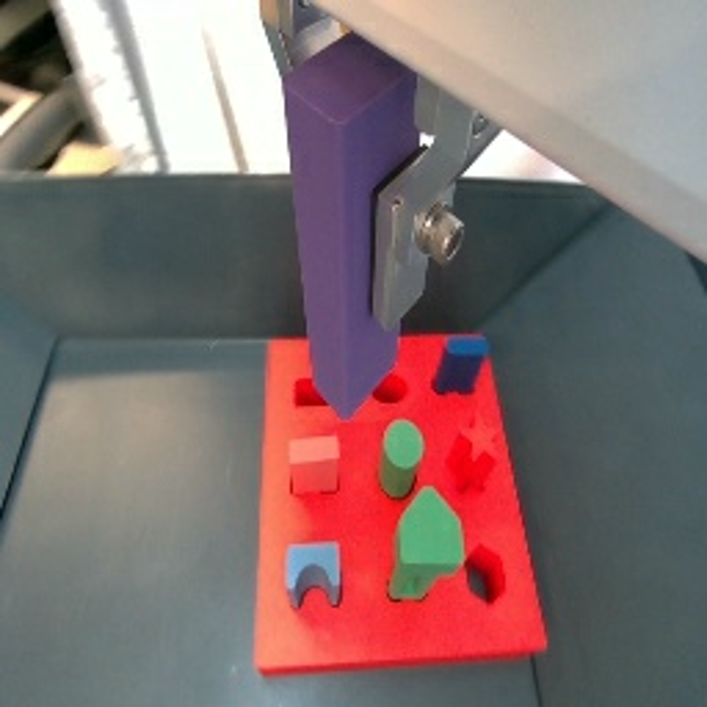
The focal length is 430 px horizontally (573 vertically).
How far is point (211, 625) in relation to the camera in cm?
37.9

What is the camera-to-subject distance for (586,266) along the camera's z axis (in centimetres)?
43.3

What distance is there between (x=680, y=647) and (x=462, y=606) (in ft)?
0.49

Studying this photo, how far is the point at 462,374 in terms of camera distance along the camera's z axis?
412mm

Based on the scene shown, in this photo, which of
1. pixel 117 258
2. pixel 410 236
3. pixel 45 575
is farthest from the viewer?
pixel 117 258

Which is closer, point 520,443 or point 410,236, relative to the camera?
point 410,236

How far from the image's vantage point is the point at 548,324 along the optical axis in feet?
1.48

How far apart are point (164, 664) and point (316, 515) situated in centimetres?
16.0

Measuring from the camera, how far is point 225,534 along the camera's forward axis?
41.3cm

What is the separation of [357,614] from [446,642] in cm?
7.1

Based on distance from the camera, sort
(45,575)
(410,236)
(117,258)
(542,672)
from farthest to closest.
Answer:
(117,258)
(45,575)
(542,672)
(410,236)

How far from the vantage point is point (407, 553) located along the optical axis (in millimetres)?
264

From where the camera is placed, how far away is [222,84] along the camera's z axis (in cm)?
44.3

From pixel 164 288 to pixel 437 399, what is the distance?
30.5cm

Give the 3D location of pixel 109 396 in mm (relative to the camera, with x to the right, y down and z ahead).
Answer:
(-260, 35, 471)

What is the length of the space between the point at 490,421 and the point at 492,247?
0.14 m

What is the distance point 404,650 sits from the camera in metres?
0.33

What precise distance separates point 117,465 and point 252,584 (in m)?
0.17

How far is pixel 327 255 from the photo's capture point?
0.418 ft

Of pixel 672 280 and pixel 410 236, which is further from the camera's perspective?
pixel 672 280

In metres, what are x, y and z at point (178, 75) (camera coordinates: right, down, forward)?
(-0.169, -0.211, 0.432)

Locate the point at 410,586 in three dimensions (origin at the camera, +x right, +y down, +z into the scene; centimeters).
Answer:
(4.8, 13.1, 32.1)
